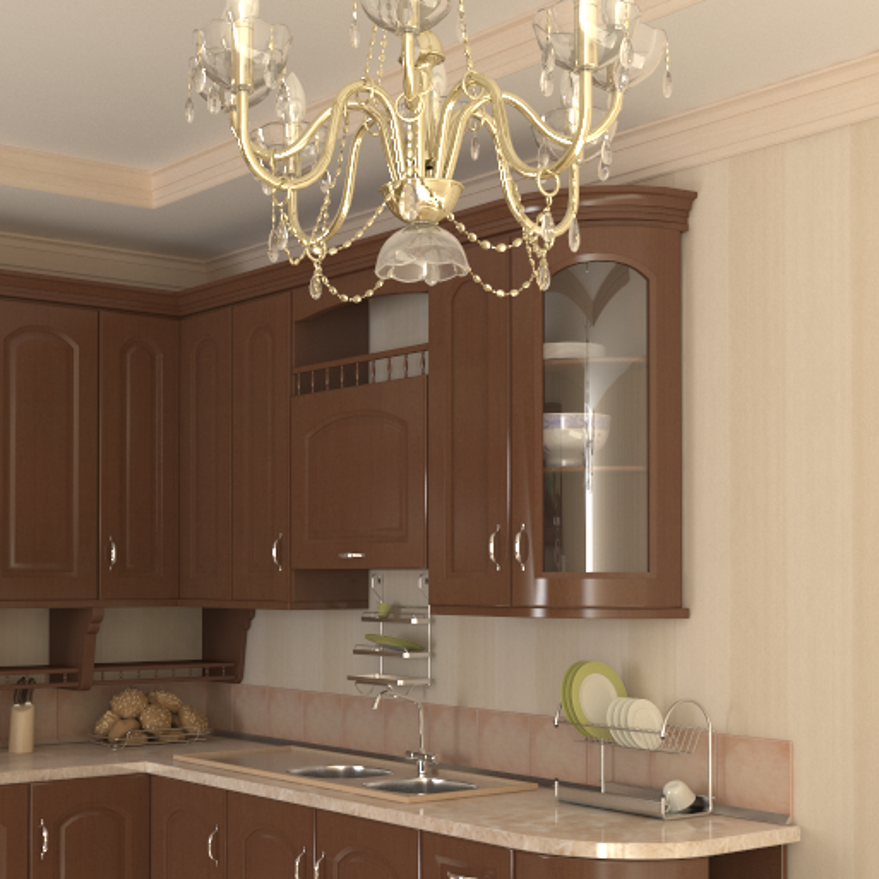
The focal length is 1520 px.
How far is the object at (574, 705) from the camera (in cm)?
373.3
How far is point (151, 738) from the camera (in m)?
4.99
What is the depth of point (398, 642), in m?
4.39
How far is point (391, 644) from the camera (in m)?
4.39
